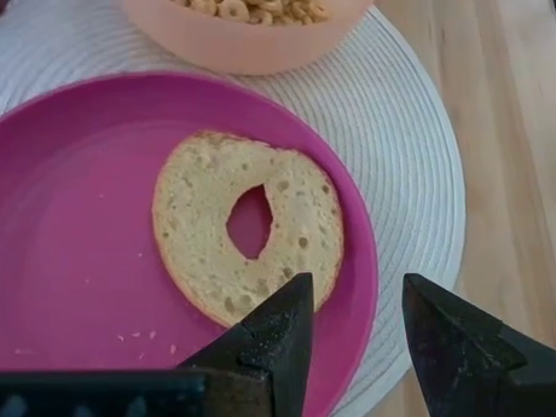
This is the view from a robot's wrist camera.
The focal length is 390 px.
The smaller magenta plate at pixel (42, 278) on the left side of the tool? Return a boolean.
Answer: true
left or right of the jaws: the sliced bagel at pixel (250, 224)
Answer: left
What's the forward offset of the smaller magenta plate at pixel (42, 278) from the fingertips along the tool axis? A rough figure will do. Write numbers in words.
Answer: six centimetres
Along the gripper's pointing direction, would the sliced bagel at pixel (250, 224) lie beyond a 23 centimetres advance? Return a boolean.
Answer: false
